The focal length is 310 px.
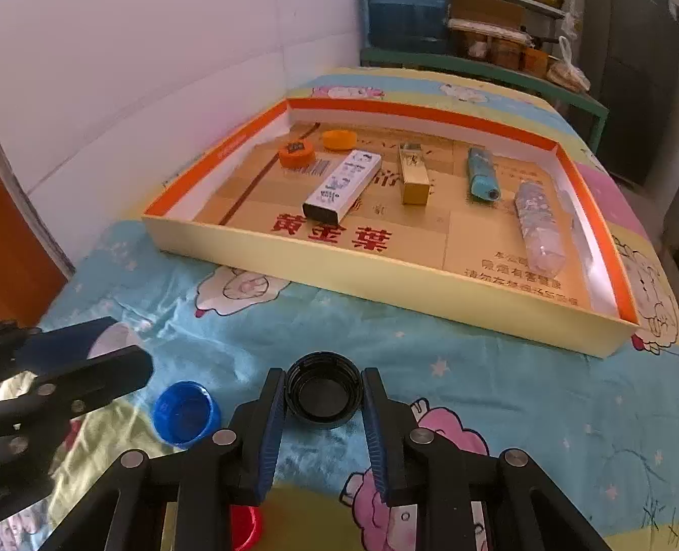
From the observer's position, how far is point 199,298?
162mm

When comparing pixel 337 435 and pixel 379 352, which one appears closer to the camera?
pixel 337 435

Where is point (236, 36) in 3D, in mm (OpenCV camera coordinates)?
(-133, -326, 311)

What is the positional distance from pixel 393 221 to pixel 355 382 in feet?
0.376

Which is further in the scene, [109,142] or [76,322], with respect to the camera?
[109,142]

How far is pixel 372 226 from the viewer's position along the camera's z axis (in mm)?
196

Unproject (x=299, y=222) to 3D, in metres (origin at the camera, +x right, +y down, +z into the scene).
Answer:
(-0.026, -0.035, 0.202)

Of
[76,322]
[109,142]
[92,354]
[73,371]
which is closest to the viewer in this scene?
[73,371]

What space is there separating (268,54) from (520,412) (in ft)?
1.735

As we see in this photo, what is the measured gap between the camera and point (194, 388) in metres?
0.121

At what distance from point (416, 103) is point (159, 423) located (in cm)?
45.2

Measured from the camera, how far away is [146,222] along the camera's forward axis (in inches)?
6.81

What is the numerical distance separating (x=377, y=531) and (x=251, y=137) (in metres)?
0.306

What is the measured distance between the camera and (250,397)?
12.7 cm

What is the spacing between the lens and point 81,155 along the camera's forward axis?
182mm

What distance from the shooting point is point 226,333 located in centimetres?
14.8

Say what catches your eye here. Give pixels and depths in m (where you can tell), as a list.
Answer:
- cardboard tray (382, 274): 0.140 m
- clear bottle (538, 231)
- red cap (244, 528): 0.085 m
- black cap (324, 397): 0.119 m
- blue cap (186, 412): 0.120 m
- teal tube (481, 181): 0.203 m

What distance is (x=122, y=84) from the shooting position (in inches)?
7.68
